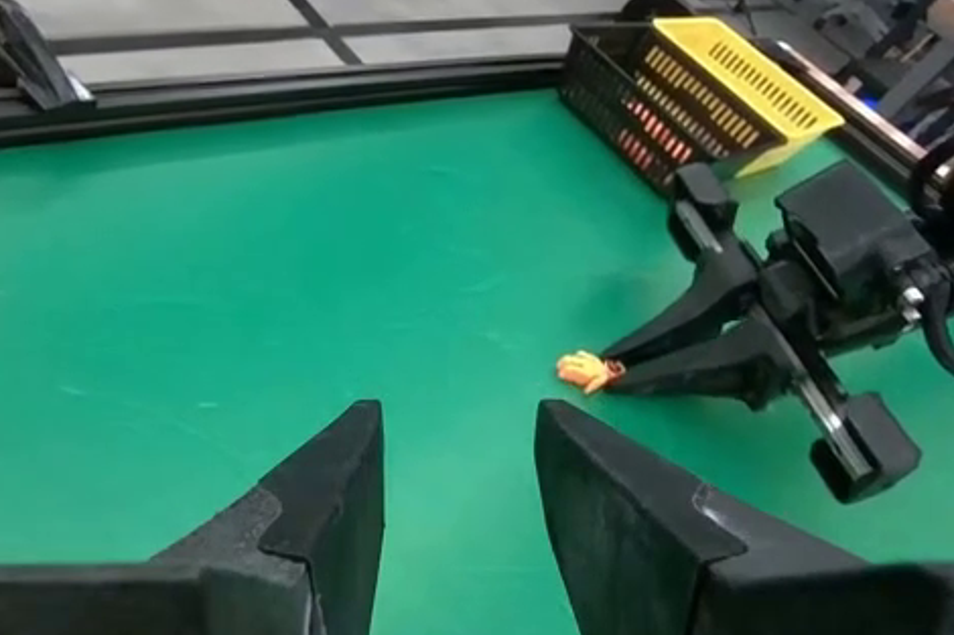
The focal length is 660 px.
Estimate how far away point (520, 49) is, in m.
2.249
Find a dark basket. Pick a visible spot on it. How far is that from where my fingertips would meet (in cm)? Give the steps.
Where the fingertips would meet: pixel (461, 433), depth: about 11.0 cm
Dark basket: pixel (658, 108), depth: about 45.1 cm
Forward = object depth - fingertip depth = 45.1 - 11.0 = 34.1 cm
Right of the fingertips: about 16.8 cm
Down from the fingertips: about -16.4 cm
Total distance = sqrt(forward^2 + right^2 + down^2) = sqrt(34.1^2 + 16.8^2 + (-16.4)^2) = 41.4 cm
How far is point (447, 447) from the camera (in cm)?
28.2
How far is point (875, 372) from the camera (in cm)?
42.9
